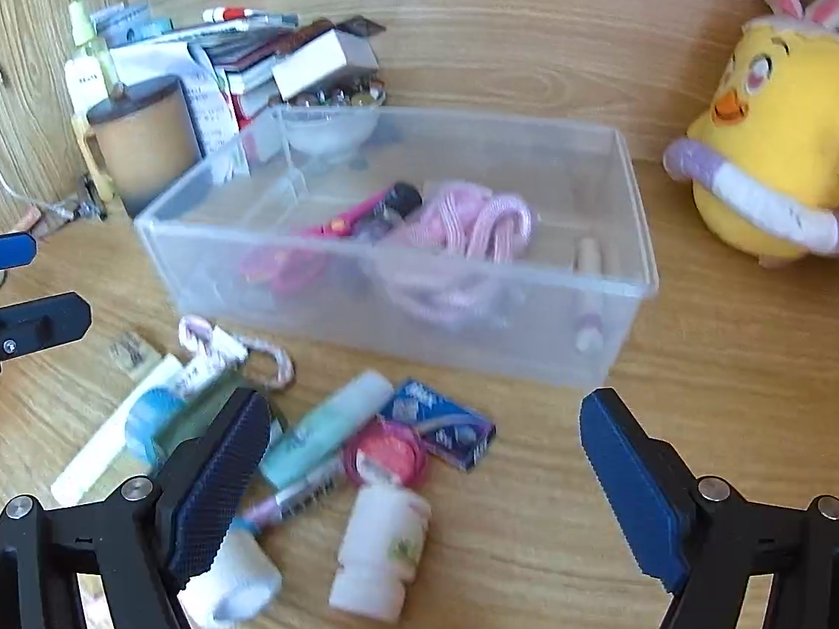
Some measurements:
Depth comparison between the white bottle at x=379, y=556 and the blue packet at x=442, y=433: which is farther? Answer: blue packet
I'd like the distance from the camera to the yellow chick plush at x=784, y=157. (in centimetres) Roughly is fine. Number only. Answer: 20
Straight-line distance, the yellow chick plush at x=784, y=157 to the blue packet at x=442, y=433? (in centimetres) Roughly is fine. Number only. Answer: 25
